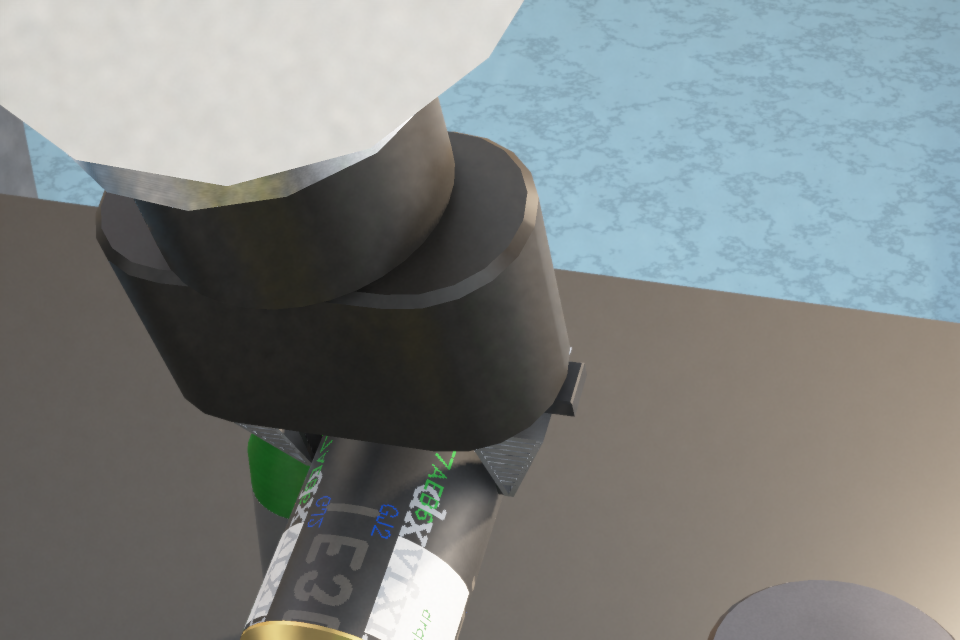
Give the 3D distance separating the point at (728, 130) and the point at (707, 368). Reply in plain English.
roughly 204.1cm

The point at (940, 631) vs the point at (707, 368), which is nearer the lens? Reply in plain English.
That would be the point at (940, 631).

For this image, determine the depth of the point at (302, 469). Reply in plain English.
The depth is 51.1cm.

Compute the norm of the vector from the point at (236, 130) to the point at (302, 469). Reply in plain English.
I'd say 29.7cm.

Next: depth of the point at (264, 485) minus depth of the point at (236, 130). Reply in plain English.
by 29.4cm

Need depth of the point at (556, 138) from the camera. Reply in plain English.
271.0cm.

